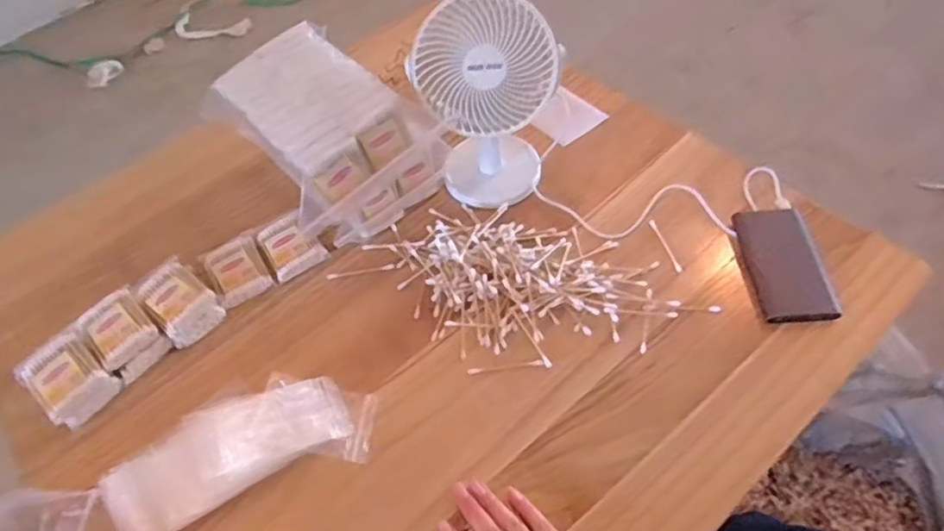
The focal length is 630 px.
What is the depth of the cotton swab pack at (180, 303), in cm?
66.1
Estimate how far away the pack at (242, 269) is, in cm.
69.4
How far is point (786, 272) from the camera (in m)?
0.625
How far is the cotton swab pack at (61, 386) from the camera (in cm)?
61.4
